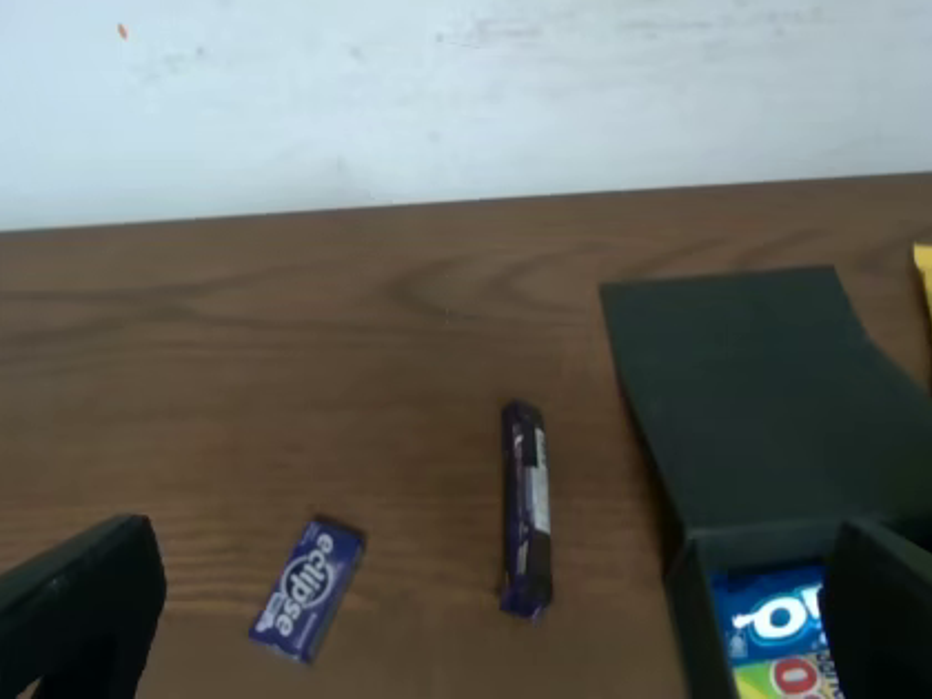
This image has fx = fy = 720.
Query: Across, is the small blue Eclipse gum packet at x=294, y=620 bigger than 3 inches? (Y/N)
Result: N
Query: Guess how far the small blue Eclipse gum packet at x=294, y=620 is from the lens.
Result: 422 millimetres
